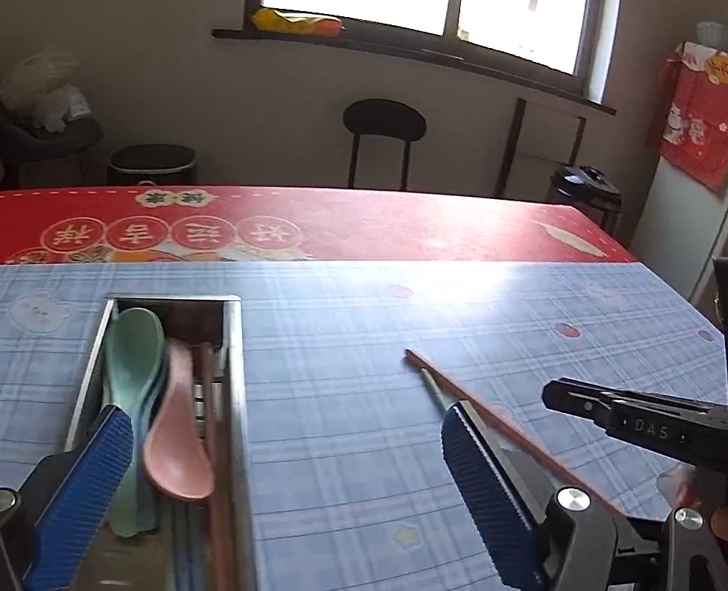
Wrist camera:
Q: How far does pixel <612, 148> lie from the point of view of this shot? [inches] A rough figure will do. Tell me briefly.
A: Seen from the camera, pixel <612, 148> lies at a depth of 66in.
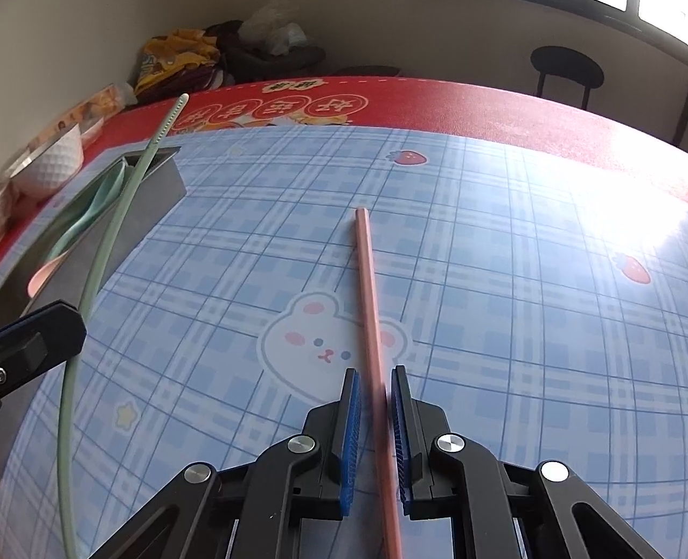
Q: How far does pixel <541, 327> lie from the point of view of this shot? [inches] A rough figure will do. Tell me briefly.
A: Seen from the camera, pixel <541, 327> lies at a depth of 5in.
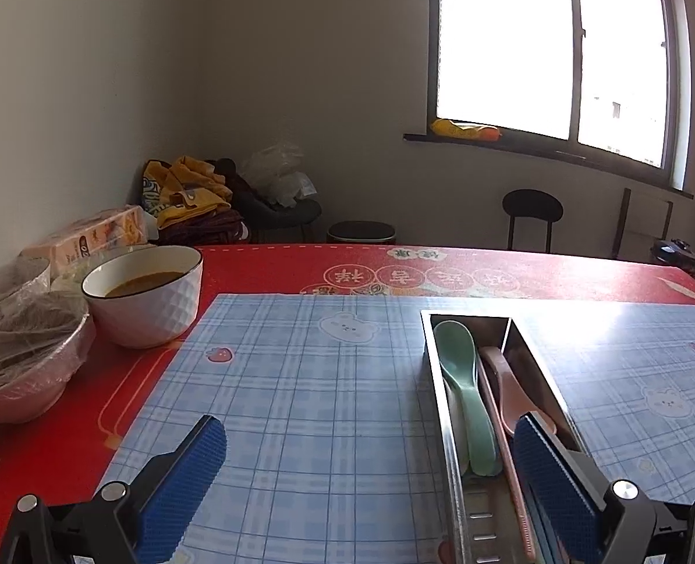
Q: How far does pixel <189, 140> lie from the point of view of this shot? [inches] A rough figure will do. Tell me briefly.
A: Seen from the camera, pixel <189, 140> lies at a depth of 44in.
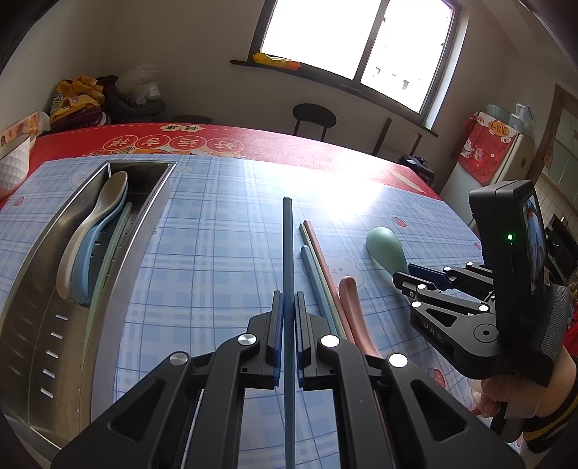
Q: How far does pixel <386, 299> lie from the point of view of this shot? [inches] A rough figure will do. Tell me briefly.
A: Seen from the camera, pixel <386, 299> lies at a depth of 8in.
